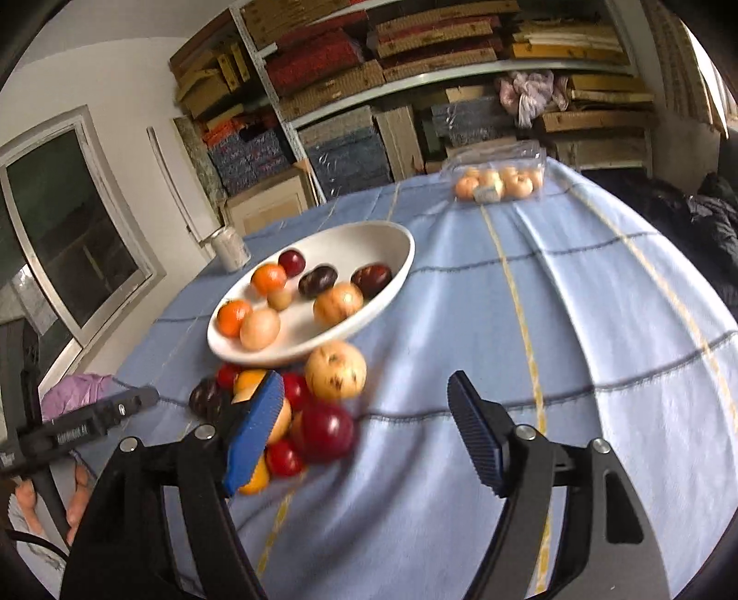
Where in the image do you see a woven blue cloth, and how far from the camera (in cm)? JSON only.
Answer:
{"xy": [577, 323], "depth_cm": 17.3}

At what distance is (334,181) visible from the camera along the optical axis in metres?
1.395

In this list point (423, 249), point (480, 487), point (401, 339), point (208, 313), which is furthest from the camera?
point (208, 313)

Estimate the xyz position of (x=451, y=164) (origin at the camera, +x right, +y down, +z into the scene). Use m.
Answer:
(0.148, -0.238, 0.429)

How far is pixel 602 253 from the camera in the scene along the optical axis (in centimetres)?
21.1

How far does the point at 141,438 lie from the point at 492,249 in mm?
476

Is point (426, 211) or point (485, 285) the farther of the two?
point (426, 211)

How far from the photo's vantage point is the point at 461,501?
0.118m

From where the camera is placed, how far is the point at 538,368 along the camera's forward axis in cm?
16.3

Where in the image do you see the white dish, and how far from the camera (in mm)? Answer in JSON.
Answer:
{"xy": [397, 277], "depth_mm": 238}

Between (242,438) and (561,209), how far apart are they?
41.7cm

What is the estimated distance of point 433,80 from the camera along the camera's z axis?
0.942m

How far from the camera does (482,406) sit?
0.278 feet

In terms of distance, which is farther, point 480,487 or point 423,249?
point 423,249

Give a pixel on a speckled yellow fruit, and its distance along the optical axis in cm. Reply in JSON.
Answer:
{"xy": [336, 372], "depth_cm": 18.5}

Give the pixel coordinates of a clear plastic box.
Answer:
(498,178)

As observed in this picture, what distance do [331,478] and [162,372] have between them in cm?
34.0

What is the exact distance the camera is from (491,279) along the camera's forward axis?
0.253 m

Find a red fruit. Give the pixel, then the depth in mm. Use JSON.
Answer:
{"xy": [329, 432], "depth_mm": 152}

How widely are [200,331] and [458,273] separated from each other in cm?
38.1

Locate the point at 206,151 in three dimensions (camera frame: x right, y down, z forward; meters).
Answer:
(-1.021, -0.984, 1.427)

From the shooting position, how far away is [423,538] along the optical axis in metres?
0.108
